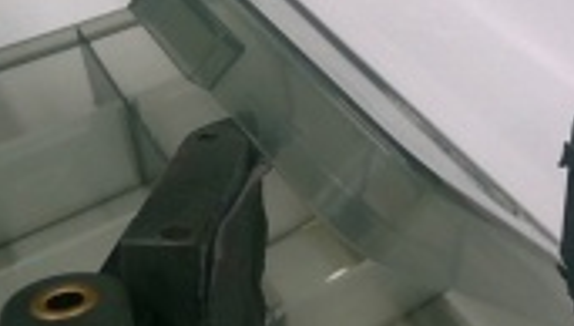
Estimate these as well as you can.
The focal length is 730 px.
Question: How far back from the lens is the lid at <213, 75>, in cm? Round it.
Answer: Looking through the camera, the lid at <213, 75> is about 11cm away.

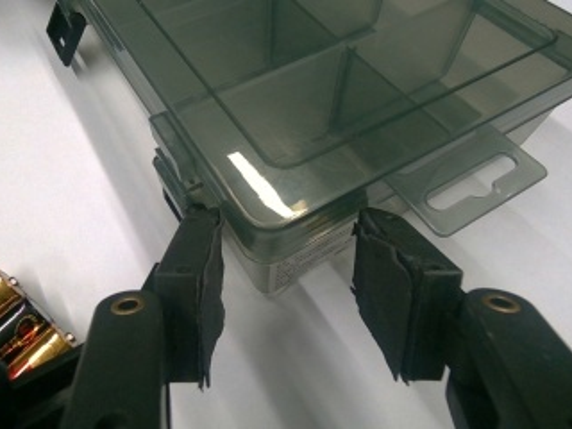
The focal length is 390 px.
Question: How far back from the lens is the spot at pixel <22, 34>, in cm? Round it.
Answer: Looking through the camera, the spot at pixel <22, 34> is about 20cm away.

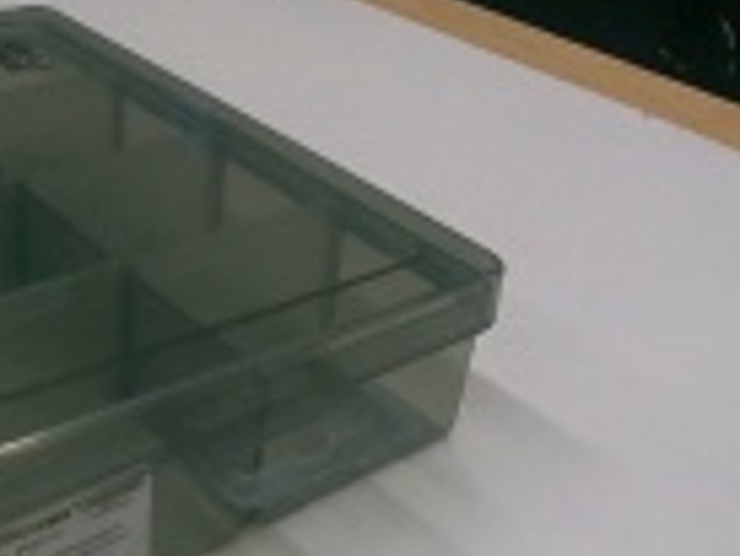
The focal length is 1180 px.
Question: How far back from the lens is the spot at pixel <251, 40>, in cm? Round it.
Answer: Looking through the camera, the spot at pixel <251, 40> is about 51cm away.

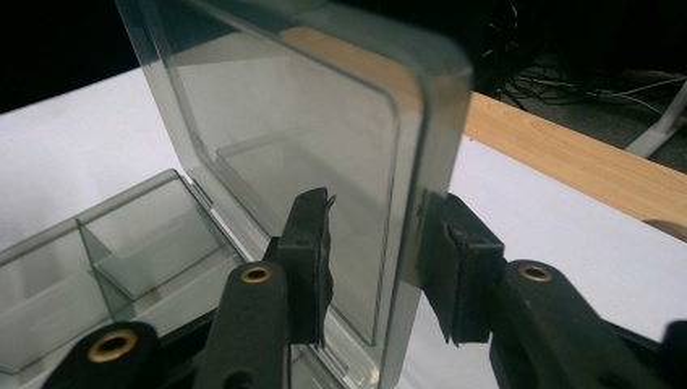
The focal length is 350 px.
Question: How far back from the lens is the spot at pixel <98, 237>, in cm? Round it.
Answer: Looking through the camera, the spot at pixel <98, 237> is about 23cm away.

